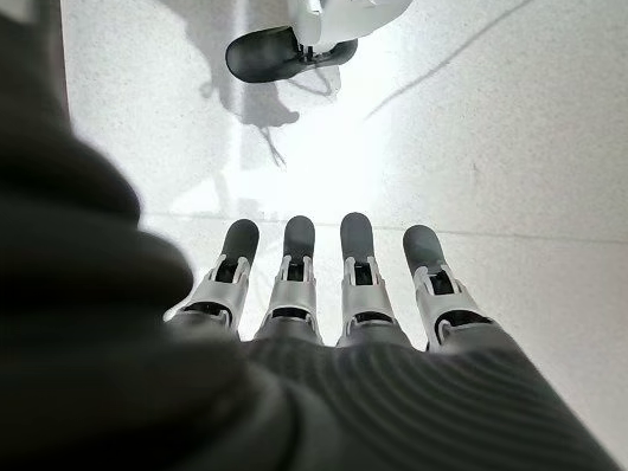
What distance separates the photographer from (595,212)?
1.725 ft

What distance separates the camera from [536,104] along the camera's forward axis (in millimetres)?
488

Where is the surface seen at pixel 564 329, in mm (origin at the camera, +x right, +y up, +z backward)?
(389, -147, -572)

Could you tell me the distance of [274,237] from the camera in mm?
527

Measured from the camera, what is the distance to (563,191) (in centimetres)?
51.8

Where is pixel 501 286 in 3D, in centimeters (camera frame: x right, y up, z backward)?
(28.4, -7.8, -55.3)

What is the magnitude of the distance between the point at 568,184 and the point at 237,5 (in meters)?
0.51

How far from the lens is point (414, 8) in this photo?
1.502 ft

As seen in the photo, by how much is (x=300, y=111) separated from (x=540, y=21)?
32.7 centimetres

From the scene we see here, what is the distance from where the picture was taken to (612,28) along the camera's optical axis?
466 mm

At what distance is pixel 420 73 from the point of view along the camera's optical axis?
18.80 inches

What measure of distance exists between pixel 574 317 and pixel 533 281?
0.09 meters

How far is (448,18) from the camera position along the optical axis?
1.513ft

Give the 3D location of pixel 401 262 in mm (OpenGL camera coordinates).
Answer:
(131, -40, -541)

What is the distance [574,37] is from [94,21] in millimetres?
623

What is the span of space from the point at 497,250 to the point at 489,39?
0.946ft

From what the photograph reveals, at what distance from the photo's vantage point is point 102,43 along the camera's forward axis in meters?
0.45

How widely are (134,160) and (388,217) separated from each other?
373 millimetres
